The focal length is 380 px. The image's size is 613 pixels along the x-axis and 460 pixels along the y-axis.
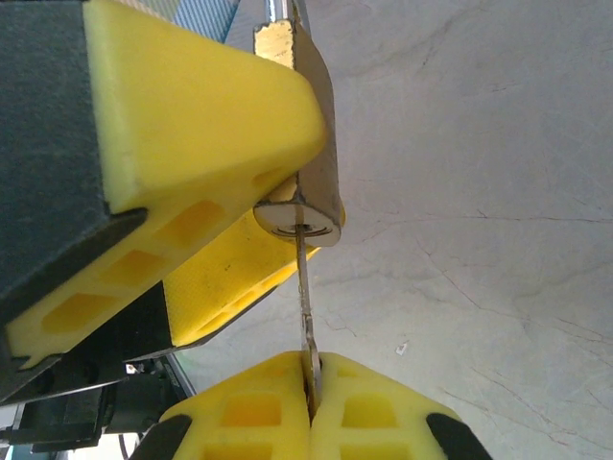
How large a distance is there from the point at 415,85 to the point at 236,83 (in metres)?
0.252

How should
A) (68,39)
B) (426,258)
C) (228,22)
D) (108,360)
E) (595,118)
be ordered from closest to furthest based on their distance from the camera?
(68,39) < (108,360) < (595,118) < (426,258) < (228,22)

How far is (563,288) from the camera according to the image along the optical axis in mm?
176

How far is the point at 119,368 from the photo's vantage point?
110 mm

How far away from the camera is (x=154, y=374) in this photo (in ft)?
1.412

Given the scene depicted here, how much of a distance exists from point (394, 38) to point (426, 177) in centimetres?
13.7

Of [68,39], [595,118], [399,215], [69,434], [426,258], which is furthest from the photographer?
[69,434]

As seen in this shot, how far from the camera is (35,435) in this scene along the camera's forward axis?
0.320 meters

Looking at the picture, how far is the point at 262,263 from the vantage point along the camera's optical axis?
0.359ft

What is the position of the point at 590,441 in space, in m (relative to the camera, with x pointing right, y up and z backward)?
(0.117, -0.087, -0.155)

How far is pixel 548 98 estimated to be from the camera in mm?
205

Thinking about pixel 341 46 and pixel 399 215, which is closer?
pixel 399 215

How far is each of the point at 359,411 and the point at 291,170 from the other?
47 mm

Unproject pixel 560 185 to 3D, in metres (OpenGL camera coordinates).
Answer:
(0.127, 0.022, -0.189)

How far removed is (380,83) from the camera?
12.18 inches

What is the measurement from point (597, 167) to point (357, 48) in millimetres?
233

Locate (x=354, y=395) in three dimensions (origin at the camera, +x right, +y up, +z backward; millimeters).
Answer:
(9, -31, -70)

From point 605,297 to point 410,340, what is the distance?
100 millimetres

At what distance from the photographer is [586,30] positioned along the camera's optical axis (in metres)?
0.200

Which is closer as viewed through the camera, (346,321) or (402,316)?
(402,316)

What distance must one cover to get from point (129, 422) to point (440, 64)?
0.442m

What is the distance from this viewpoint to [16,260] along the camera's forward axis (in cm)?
4.6

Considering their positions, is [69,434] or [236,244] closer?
[236,244]
